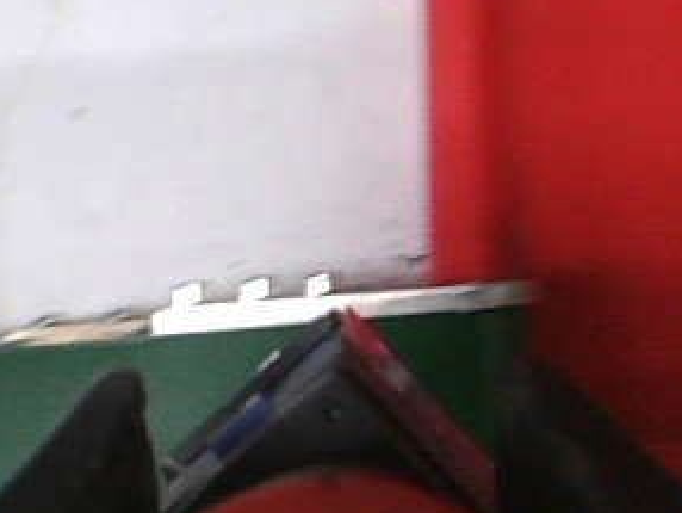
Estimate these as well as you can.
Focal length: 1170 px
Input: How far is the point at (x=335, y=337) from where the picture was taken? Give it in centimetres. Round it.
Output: 14
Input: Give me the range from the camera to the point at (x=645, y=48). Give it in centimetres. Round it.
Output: 31
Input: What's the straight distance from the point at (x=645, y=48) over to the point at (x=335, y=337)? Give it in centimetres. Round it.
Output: 20
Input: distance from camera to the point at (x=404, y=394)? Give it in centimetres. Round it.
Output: 14
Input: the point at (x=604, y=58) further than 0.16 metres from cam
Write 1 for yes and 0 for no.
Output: 1
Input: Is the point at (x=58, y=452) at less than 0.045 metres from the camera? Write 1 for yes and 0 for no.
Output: 0
